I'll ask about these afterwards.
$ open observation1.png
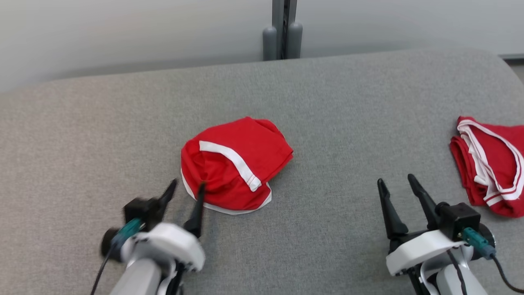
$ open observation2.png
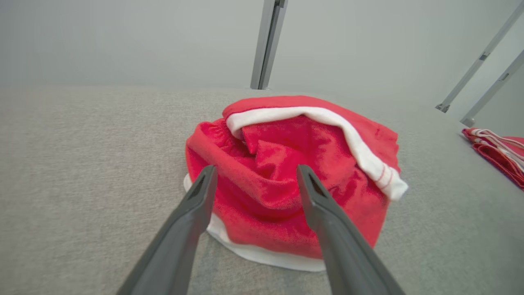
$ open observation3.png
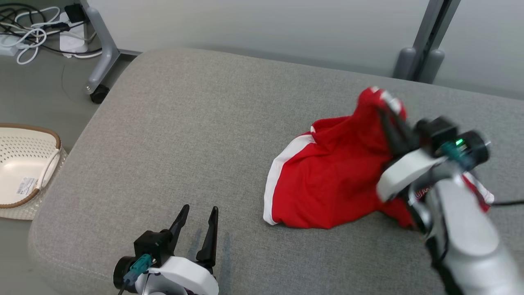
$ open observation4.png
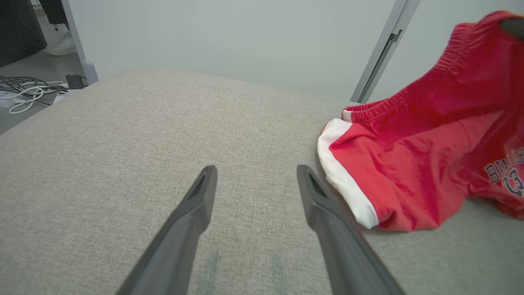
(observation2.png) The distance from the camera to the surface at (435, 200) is 22 cm.
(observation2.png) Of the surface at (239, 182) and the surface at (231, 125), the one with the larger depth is the surface at (231, 125).
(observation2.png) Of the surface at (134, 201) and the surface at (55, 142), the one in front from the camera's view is the surface at (134, 201).
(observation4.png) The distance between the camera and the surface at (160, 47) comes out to 63 cm.
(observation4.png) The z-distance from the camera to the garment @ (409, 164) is 22 cm.
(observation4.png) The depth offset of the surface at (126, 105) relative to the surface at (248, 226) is 11 cm.
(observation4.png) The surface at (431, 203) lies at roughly 19 cm from the camera.
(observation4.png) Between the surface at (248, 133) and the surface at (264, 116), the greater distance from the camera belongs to the surface at (264, 116).
